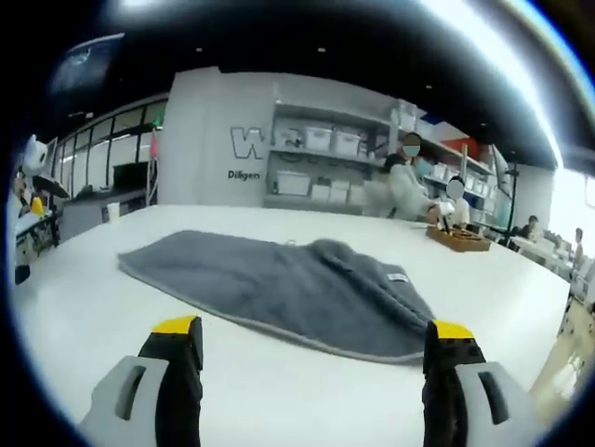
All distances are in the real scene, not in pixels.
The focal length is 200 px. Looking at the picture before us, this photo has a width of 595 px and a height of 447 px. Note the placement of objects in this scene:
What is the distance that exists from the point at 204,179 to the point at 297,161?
1376 mm

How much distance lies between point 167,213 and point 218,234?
0.500 m

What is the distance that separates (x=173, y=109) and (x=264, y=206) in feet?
6.808

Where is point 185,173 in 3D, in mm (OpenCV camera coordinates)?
(-1730, -818, 2274)

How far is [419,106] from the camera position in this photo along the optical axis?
266.8 centimetres

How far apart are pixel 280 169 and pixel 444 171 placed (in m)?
2.546

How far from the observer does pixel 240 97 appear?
2.194 m

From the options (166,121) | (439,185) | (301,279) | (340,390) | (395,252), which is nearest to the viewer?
(340,390)

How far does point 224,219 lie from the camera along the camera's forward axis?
2.612 ft

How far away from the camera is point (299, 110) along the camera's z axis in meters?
2.062

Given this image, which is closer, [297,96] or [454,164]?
[297,96]

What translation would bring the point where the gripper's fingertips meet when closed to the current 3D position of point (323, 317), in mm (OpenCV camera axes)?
(11, 70, 142)

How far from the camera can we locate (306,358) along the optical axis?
202 millimetres

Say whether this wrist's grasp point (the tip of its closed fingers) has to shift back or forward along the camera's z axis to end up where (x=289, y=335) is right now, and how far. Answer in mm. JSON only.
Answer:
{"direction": "forward", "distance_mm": 100}

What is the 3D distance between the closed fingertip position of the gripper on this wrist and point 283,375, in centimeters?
11.9

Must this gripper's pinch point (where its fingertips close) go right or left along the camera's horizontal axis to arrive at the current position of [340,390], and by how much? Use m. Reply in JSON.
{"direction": "right", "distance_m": 0.023}

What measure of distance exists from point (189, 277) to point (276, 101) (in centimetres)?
213.7

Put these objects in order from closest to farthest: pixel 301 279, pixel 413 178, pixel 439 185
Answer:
1. pixel 301 279
2. pixel 413 178
3. pixel 439 185

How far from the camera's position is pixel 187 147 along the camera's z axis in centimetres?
216.9

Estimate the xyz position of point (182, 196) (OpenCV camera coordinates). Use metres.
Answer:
(-1.795, -0.512, 2.346)

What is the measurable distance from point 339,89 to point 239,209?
8.625 ft

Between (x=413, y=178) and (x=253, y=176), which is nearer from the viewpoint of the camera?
(x=413, y=178)

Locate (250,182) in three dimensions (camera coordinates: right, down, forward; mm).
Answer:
(-821, -704, 2623)

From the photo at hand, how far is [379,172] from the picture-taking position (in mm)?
2860

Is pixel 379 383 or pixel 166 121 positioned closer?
pixel 379 383

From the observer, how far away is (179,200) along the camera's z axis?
2348 mm

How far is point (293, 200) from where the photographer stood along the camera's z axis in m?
2.292
